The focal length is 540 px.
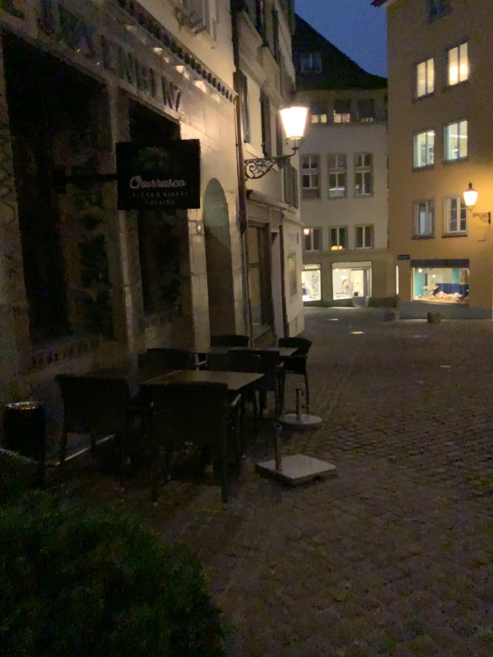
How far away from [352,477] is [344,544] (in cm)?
103

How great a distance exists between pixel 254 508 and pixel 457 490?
1297 millimetres

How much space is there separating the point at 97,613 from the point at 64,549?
18cm

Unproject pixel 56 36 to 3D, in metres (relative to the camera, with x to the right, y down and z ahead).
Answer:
(-1.49, -2.25, 4.27)

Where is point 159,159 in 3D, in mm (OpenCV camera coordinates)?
(-773, -1455, 4855)

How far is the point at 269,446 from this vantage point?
15.3 ft

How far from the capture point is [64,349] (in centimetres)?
473

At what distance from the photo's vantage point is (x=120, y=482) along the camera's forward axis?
3.77 metres

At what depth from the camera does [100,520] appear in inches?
43.7

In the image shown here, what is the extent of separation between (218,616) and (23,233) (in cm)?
317

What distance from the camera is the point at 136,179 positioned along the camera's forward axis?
486 cm

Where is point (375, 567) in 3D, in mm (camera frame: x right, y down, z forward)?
(607, 1152, 2535)

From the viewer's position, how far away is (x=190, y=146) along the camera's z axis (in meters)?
4.93

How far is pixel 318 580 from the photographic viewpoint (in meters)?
2.45

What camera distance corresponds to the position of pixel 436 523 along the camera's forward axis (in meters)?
2.97

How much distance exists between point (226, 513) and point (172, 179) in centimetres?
294

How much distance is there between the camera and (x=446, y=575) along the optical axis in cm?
244
